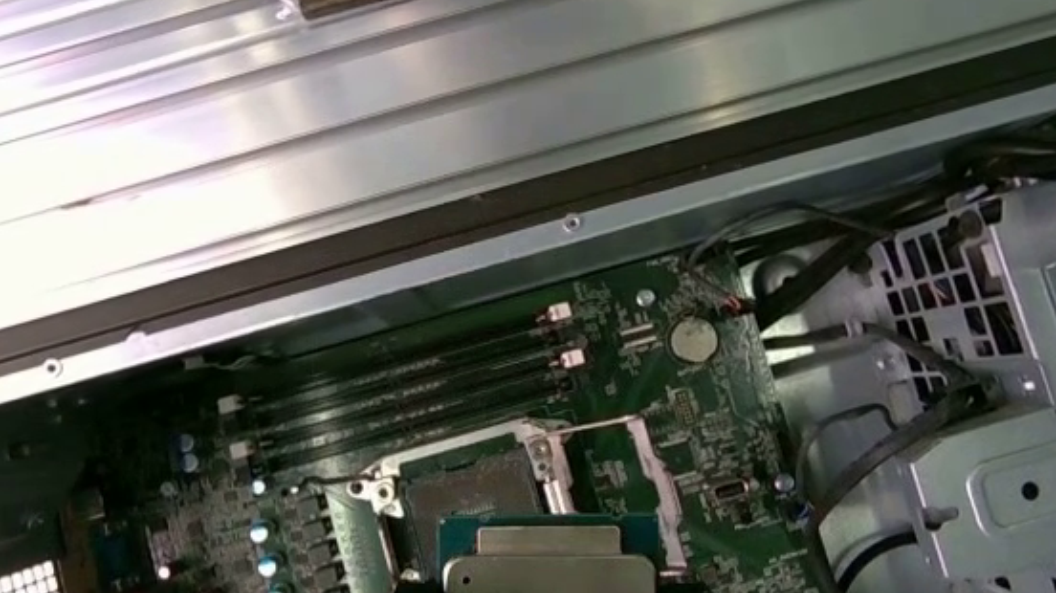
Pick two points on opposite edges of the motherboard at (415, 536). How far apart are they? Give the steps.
True size ≈ 27.6 cm
Edges: (170, 589), (784, 458)
Size in pixels = √((784 − 170)² + (589 − 458)²) = 628 px
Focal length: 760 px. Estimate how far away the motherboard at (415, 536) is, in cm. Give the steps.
Depth = focal length × true size ÷ size in pixels = 760 × 27.6 ÷ 628 = 33.4 cm
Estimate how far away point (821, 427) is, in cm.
34.2
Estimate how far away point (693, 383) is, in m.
0.335
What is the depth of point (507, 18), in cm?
37.0
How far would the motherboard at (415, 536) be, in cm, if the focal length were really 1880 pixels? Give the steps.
Depth = focal length × true size ÷ size in pixels = 1880 × 27.6 ÷ 628 = 82.6 cm
